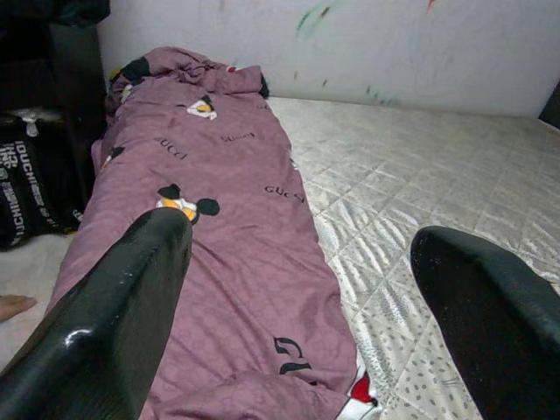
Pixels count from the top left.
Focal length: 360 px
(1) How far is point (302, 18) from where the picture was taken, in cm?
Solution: 121 cm
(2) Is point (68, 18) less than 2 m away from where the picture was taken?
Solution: yes
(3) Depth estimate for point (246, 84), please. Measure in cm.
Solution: 116 cm
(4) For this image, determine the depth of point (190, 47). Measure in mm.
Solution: 1186 mm
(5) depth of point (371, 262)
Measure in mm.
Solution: 652 mm
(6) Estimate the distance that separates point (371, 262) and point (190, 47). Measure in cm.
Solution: 95 cm
